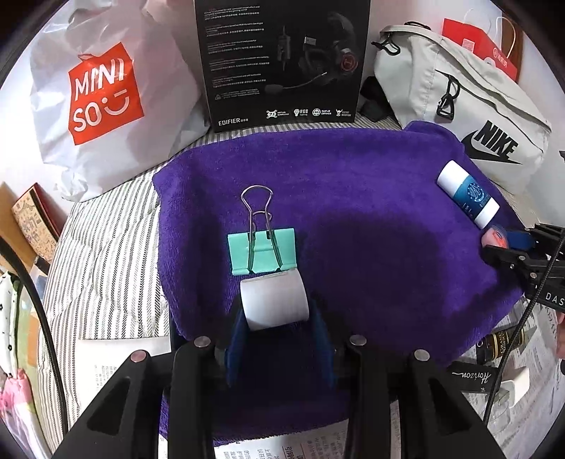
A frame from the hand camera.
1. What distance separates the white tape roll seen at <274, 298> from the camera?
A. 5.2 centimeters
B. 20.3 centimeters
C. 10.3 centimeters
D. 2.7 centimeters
C. 10.3 centimeters
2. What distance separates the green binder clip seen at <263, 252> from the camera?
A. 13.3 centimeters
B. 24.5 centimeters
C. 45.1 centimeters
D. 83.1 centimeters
A. 13.3 centimeters
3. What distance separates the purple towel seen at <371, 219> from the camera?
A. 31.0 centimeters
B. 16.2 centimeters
B. 16.2 centimeters
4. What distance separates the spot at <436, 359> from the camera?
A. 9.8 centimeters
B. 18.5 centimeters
A. 9.8 centimeters
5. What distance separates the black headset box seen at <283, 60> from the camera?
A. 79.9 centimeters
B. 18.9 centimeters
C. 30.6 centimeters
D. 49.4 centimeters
B. 18.9 centimeters
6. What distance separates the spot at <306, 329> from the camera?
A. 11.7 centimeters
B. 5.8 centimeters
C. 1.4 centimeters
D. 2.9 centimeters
A. 11.7 centimeters
